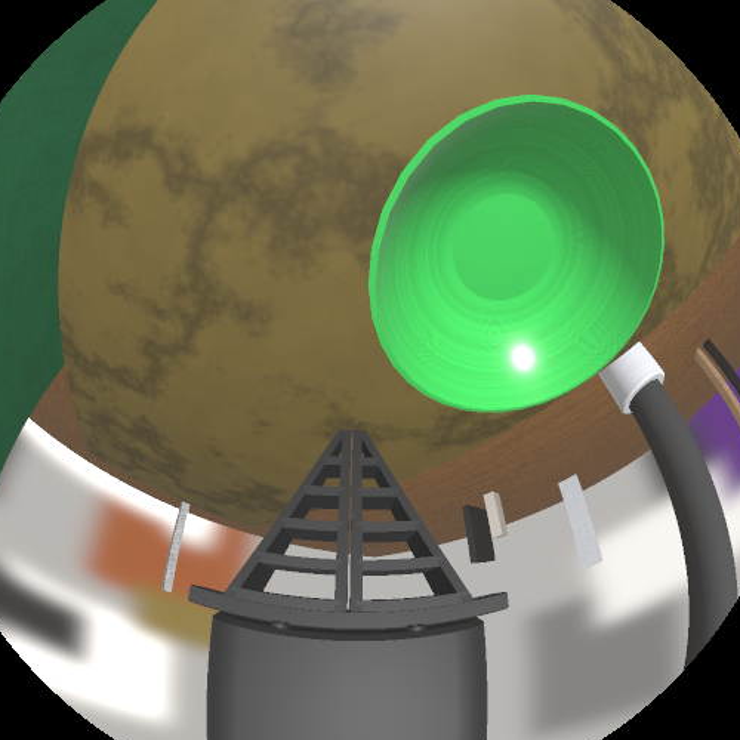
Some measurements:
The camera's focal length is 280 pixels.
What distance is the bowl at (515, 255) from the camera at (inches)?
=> 6.3 in
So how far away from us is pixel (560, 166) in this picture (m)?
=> 0.100 m
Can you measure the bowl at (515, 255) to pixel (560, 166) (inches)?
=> 2.8 in
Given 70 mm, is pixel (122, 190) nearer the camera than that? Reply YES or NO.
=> NO
